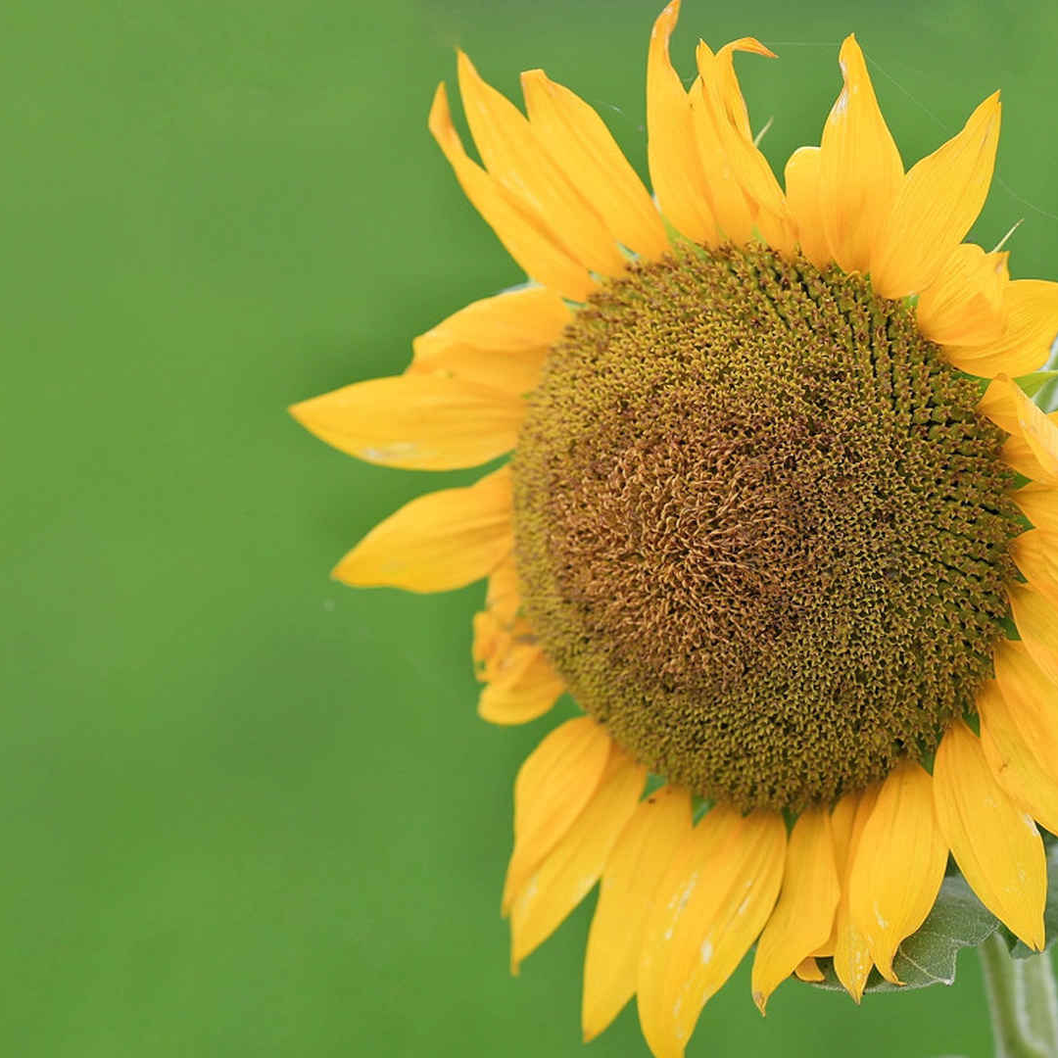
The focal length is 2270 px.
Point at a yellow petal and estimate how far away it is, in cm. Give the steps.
Position in the image: (629, 902)
Edges: (588, 1041), (669, 788)
Size in pixels = sqrt((669 - 588)^2 + (1041 - 788)^2) = 266 px
Physical size: about 7.0 cm
Distance from the camera = focal length * physical size / size in pixels = 2270 * 7.0 / 266 = 59.7 cm
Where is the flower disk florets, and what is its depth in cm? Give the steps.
Position in the image: (762, 523)
Edges: (671, 260), (848, 788)
Size in pixels = sqrt((848 - 671)^2 + (788 - 260)^2) = 557 px
Physical size: about 13.0 cm
Distance from the camera = focal length * physical size / size in pixels = 2270 * 13.0 / 557 = 53.0 cm
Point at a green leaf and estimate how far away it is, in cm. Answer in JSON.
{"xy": [979, 925], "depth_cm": 52.0}
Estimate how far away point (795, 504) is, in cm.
52.0
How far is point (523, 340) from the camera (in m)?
0.590
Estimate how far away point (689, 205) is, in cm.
54.7
